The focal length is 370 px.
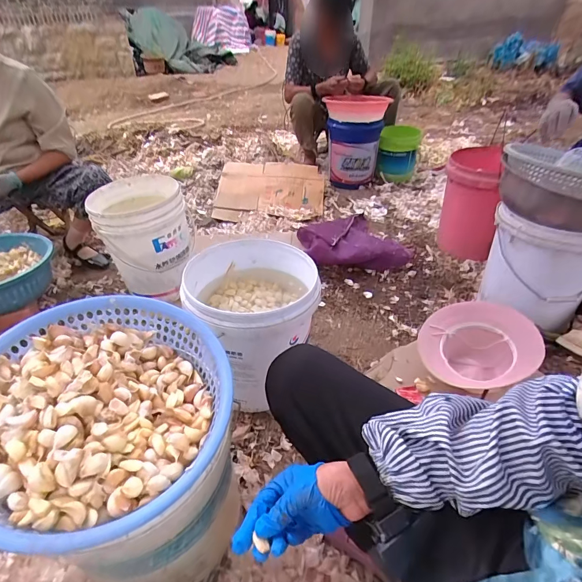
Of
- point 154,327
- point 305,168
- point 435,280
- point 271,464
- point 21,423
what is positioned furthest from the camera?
point 305,168

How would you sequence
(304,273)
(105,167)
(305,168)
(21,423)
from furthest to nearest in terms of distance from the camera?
(105,167) > (305,168) > (304,273) > (21,423)

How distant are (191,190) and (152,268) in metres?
0.97

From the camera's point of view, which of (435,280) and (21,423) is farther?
(435,280)

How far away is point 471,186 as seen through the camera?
4.532ft

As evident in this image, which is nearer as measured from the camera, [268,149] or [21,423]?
[21,423]

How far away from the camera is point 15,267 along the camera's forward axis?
4.276 feet

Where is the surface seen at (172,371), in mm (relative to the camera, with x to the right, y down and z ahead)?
(-191, 130, 603)

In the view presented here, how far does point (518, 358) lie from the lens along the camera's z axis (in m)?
0.91

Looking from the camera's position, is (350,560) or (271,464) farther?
(271,464)

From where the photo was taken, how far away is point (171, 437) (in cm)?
48.1

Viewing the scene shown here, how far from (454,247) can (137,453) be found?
1.40 metres

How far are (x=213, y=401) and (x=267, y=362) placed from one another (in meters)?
0.28

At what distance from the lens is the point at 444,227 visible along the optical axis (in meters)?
1.48

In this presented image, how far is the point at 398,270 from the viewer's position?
148.0cm

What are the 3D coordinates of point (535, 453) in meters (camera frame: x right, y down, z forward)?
(0.230, 0.153, 0.351)

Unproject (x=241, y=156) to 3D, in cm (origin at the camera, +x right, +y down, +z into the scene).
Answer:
(-31.7, -86.7, 239.6)

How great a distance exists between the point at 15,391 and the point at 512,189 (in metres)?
1.21

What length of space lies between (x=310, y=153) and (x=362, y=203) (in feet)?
2.16

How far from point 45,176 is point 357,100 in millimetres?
1538

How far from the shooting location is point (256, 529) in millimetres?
376

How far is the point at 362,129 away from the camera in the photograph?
2.11 m

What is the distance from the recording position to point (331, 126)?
2.20m
